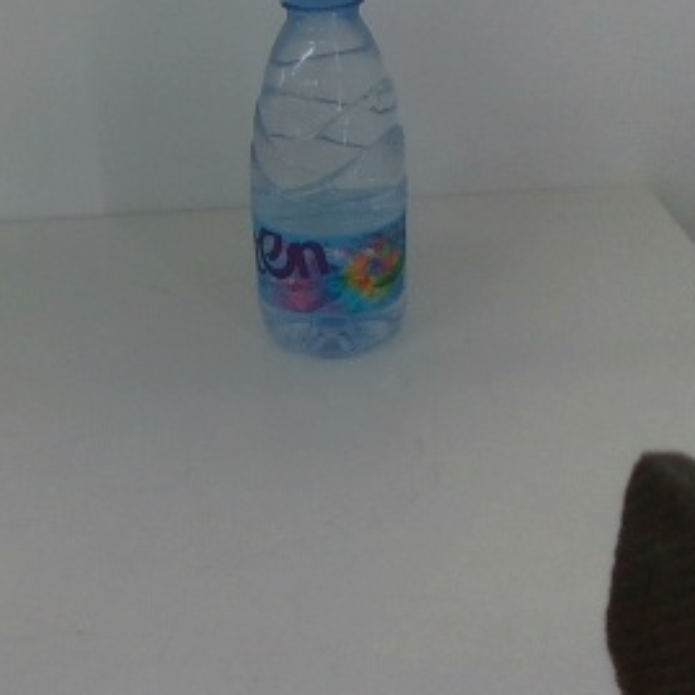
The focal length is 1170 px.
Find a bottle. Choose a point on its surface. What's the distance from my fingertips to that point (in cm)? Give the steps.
Where the fingertips would meet: pixel (263, 540), depth ≈ 11.9 cm
Bottle: pixel (329, 143), depth ≈ 46.3 cm
Ahead = object depth - fingertip depth = 46.3 - 11.9 = 34.4 cm
Right of the fingertips ≈ 4.5 cm
Down from the fingertips ≈ -6.6 cm
Straight-line distance = √(ahead² + right² + down²) = √(34.4² + 4.5² + (-6.6)²) = 35.3 cm
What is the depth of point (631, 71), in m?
0.617
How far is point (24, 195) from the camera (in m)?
0.658
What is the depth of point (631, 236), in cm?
60.1
